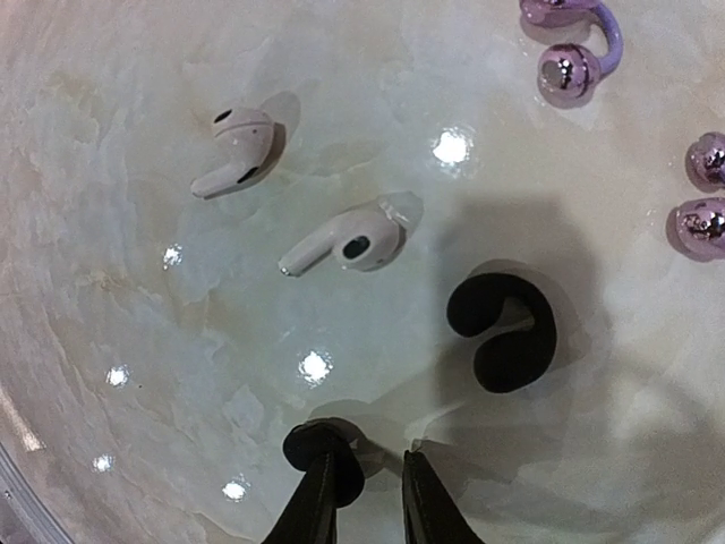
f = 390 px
Depth to the point at <487, 474>, please. Roughly is fine. Reply in plain English.
The camera is 94 millimeters from the point at <487, 474>.
What's the camera depth reading for the point at <586, 338>? Roughly is fine. Reply in plain English.
I'd estimate 82 millimeters.
Camera-to-point at <350, 45> range? Roughly is fine. Reply in plain English.
Estimated at 90 millimeters.
Measured from the camera, is the point at <199, 416> farther than the point at <650, 246>? Write 1 for yes and 0 for no.
1
